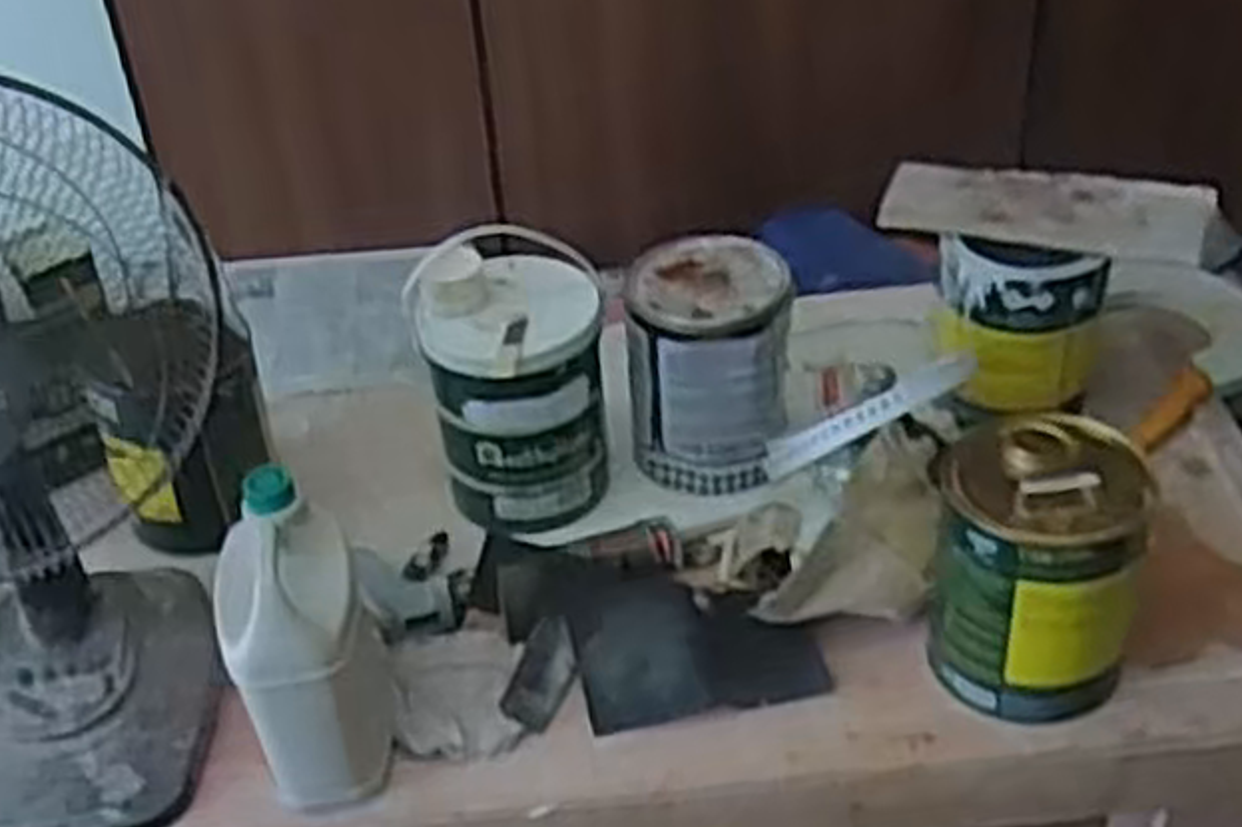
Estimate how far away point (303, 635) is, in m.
1.155
